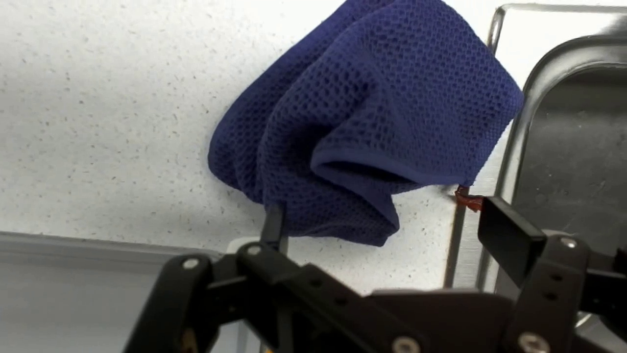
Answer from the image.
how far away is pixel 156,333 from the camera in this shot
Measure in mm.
79 mm
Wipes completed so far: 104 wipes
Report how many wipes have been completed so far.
So far, 104 wipes have been completed.
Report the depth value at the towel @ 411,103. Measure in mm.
210 mm
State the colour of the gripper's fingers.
The gripper's fingers are black.
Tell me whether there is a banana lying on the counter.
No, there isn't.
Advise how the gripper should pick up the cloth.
Pinch a raised fold and lift gently.
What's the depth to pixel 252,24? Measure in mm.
246 mm
